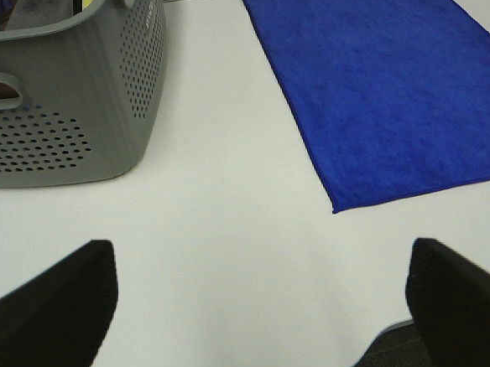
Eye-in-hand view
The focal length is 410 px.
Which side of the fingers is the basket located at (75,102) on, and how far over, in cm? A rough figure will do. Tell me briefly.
Around 16 centimetres to the left.

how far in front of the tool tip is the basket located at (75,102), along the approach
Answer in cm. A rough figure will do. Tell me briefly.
Still 25 centimetres.

